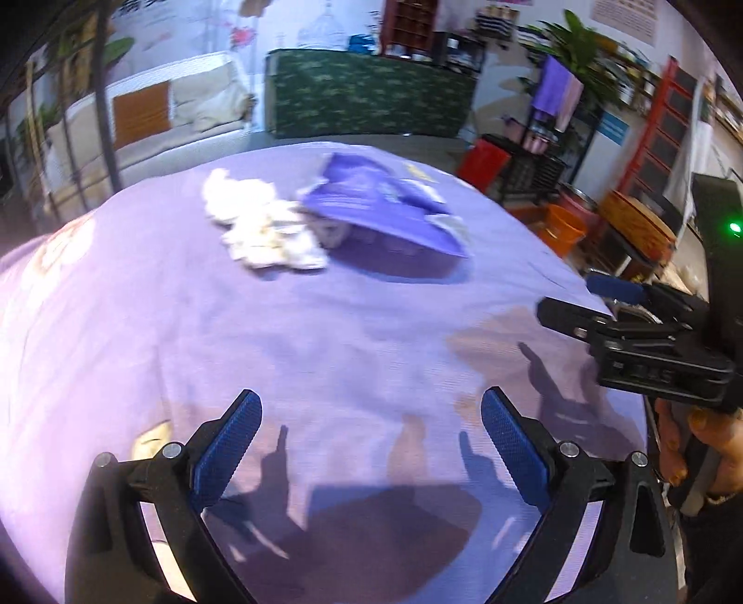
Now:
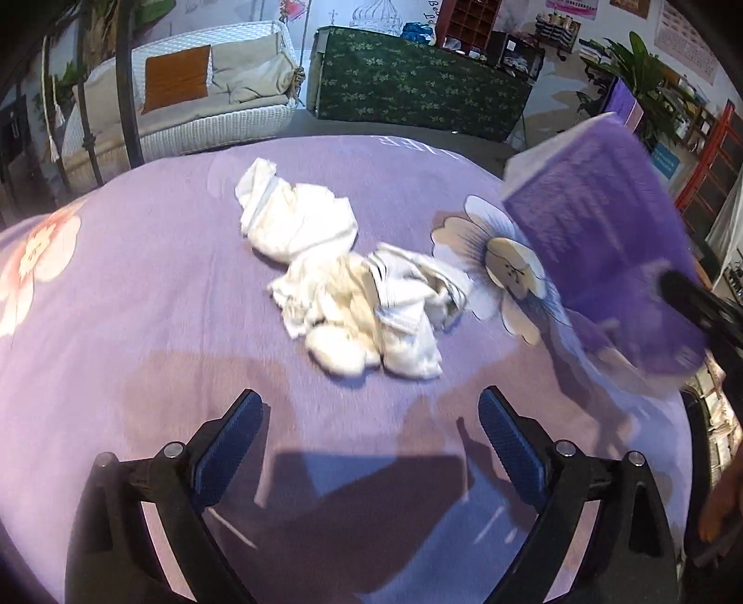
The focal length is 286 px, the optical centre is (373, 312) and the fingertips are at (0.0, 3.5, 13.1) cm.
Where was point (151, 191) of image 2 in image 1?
[140, 203]
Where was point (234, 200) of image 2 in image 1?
[209, 205]
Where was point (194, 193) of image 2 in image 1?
[173, 198]
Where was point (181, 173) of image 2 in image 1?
[162, 187]
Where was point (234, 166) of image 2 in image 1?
[206, 178]
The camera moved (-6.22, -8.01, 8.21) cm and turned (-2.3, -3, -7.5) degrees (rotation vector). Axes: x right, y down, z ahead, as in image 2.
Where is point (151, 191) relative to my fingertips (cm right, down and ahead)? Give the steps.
In image 1: (140, 203)
Lens distortion: too large to triangulate
Estimated depth ~ 16.5 cm
Right of the camera ~ -18.2 cm
Down from the camera ~ -9.9 cm
From the fingertips = (right, down, depth) - fingertips = (-18.2, -9.9, 16.5) - (0.0, 3.5, 13.1) = (-18.2, -13.4, 3.4) cm
Between the fingers? no
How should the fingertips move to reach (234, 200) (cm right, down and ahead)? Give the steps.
In image 1: (209, 205)
Lens distortion: too large to triangulate
Estimated depth ~ 18.3 cm
Right of the camera ~ -10.4 cm
Down from the camera ~ -8.3 cm
From the fingertips = (right, down, depth) - fingertips = (-10.4, -8.3, 18.3) - (0.0, 3.5, 13.1) = (-10.4, -11.8, 5.2) cm
Between the fingers? no
